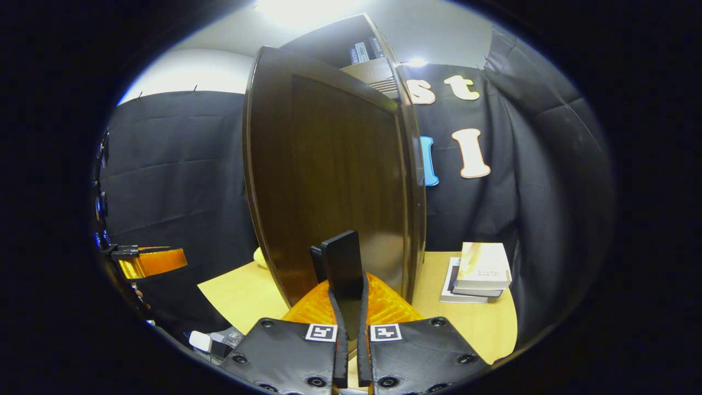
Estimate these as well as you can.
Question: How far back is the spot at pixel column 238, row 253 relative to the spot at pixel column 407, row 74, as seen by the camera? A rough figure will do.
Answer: My estimate is 28cm.

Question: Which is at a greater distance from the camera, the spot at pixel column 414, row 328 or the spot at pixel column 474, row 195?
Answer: I'd go with the spot at pixel column 474, row 195.

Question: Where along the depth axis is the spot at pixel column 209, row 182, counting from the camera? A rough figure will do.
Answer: Roughly 107cm.

